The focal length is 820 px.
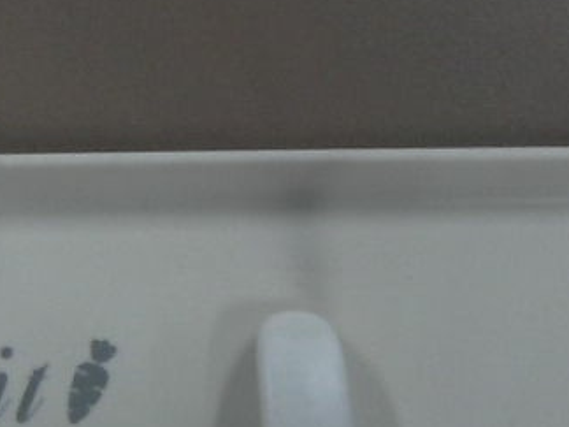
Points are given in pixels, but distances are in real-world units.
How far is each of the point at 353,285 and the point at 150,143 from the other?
2.15 inches

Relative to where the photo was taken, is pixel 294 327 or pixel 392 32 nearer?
pixel 294 327

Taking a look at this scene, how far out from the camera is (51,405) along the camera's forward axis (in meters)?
0.17

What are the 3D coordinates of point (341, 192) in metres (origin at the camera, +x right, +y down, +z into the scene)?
(0.012, -0.005, 0.178)

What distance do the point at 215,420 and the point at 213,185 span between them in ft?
0.16

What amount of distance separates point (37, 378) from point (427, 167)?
9.3cm

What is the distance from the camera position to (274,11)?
18.8cm

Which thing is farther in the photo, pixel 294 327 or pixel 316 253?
pixel 316 253

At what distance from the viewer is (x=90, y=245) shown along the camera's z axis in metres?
0.17

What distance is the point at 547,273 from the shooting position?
180mm

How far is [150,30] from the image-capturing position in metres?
0.18

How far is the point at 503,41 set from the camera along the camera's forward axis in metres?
0.19

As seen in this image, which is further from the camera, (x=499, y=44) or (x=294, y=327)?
(x=499, y=44)

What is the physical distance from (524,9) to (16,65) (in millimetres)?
118

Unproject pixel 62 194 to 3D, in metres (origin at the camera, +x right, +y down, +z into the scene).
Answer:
(-0.047, -0.004, 0.172)

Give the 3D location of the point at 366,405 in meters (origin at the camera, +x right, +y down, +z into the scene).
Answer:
(0.017, 0.040, 0.172)

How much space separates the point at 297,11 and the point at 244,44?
0.049ft

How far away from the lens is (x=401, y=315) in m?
0.18

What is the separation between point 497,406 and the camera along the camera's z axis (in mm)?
174

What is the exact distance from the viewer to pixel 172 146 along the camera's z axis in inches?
7.12

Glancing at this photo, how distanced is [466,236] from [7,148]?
10.2 centimetres
